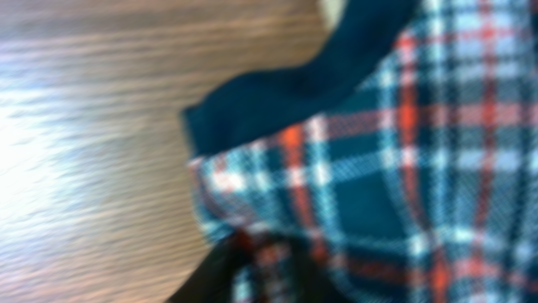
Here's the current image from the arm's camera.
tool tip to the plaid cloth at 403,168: 5 cm
